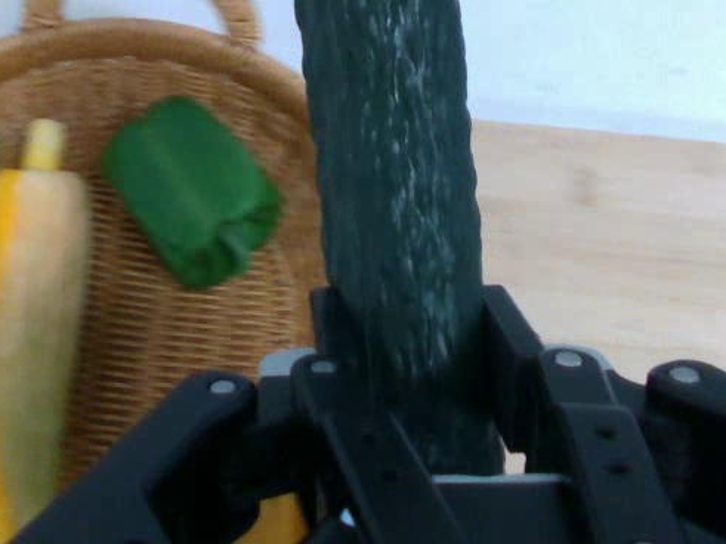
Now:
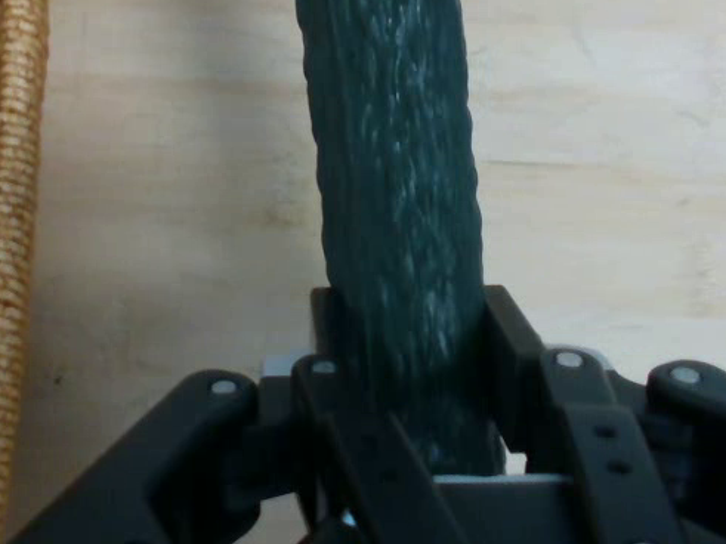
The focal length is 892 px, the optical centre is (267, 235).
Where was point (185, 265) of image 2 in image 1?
hidden
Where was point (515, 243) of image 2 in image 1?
hidden
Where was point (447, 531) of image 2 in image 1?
on the gripper
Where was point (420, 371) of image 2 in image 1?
moved
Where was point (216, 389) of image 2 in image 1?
on the gripper
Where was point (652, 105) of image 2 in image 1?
out of view
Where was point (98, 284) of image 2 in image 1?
hidden
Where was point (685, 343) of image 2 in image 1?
out of view
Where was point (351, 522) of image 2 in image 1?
on the gripper
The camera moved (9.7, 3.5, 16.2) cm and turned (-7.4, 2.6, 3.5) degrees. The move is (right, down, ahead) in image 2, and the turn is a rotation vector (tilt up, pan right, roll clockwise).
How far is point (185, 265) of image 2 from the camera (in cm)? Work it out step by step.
Same point in image 1: hidden, so can't triangulate
Depth by eye ≈ 28.1 cm
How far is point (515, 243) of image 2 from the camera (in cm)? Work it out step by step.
Same point in image 1: hidden, so can't triangulate
Depth by eye ≈ 28.6 cm
